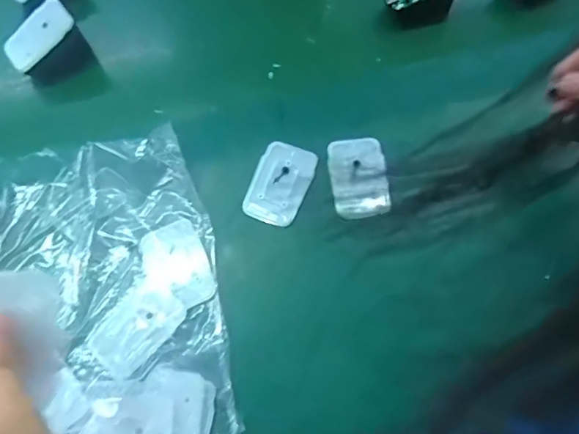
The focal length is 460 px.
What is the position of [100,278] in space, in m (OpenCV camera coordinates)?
(-0.145, 0.048, 0.352)

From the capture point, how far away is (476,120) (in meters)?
0.419

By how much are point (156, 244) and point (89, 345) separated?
0.287 feet

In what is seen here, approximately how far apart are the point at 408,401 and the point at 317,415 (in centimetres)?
6.4

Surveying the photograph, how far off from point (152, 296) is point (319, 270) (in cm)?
12.9

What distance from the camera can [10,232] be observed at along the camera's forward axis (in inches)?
14.42

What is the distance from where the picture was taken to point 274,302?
34.9 centimetres

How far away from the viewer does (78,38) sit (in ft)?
1.430

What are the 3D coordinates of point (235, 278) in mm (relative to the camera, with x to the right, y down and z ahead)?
(-42, 48, 354)

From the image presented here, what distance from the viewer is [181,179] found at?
37.2 centimetres

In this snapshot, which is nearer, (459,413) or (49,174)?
(459,413)

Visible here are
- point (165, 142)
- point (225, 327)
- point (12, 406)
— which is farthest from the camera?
point (165, 142)

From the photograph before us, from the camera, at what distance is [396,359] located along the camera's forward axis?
0.332 m

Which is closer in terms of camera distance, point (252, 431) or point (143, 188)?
point (252, 431)

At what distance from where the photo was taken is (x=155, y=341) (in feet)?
1.064

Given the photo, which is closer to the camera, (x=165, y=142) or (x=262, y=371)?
(x=262, y=371)

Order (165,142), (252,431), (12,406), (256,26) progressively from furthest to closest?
(256,26) > (165,142) > (252,431) > (12,406)

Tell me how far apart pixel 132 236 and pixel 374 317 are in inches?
7.87

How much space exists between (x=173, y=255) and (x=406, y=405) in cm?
20.4

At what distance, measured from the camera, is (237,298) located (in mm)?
348

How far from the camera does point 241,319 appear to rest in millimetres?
343

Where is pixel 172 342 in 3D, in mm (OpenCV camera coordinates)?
(-82, 89, 322)

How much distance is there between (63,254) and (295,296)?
0.606 feet
